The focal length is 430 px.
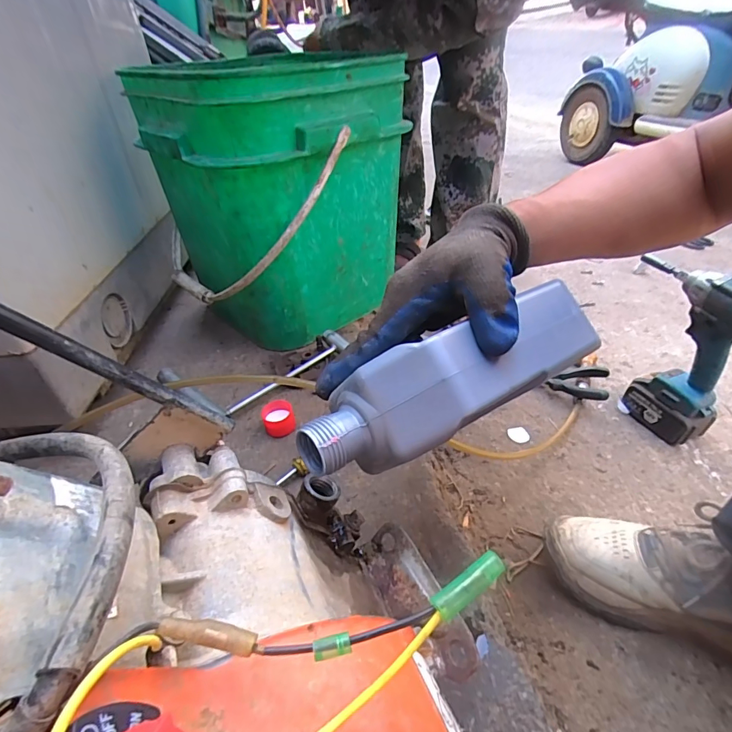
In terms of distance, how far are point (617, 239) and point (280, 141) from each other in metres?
0.356

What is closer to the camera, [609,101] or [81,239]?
[81,239]

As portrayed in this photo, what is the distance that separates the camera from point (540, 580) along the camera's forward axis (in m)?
0.476

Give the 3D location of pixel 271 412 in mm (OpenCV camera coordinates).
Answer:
(-112, 55, 509)

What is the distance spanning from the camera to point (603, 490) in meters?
0.586

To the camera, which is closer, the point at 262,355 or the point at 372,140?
the point at 372,140

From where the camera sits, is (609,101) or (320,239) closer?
(320,239)

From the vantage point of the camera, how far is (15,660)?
10.5 centimetres

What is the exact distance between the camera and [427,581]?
259 millimetres

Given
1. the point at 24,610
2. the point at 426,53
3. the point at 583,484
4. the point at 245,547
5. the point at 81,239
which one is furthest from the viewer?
the point at 426,53

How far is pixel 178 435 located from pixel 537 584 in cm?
43.8

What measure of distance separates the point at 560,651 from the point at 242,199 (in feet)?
1.929

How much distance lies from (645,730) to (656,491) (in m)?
0.304

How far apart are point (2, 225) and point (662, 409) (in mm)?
856

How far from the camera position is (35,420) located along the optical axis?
18.60 inches

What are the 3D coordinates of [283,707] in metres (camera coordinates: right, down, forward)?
(-0.024, 0.099, 0.123)

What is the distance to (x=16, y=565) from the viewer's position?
12.0cm

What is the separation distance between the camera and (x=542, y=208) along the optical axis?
326 mm

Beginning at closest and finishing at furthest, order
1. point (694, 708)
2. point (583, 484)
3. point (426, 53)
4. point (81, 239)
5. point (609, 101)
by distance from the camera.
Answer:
point (694, 708) < point (81, 239) < point (583, 484) < point (426, 53) < point (609, 101)

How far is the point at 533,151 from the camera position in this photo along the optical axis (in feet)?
7.684

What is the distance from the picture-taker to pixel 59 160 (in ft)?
1.886

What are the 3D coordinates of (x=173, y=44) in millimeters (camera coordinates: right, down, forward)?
(-477, -796, 1082)

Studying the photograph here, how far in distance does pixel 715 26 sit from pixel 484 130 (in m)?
1.527
